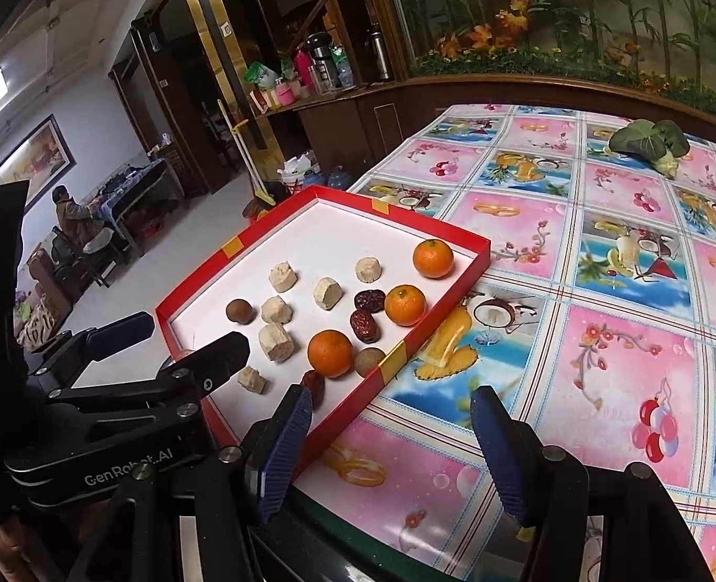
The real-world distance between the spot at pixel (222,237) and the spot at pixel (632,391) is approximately 241.5 cm.
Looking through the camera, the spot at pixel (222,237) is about 220.5 cm away.
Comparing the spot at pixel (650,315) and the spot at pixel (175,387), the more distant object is the spot at pixel (650,315).
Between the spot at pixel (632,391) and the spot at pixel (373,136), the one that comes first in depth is the spot at pixel (632,391).
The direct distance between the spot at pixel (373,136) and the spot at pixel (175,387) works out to 156.9 cm.
